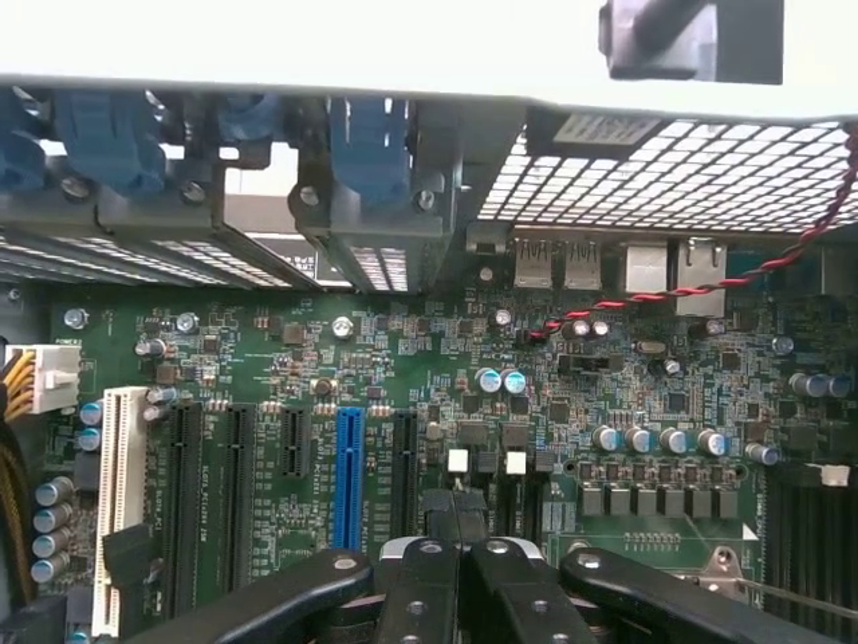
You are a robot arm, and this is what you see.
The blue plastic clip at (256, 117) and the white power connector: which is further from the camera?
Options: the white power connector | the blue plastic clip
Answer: the white power connector
